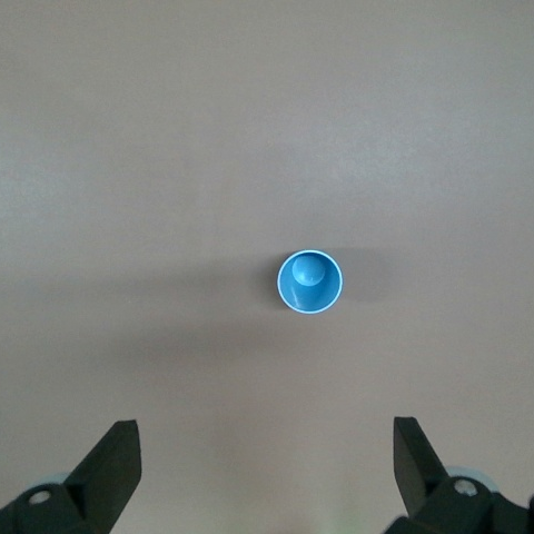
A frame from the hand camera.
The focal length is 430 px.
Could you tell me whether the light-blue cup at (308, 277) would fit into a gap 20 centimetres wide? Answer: Yes
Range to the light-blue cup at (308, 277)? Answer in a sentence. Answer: In this image, the depth of the light-blue cup at (308, 277) is roughly 61.9 centimetres.
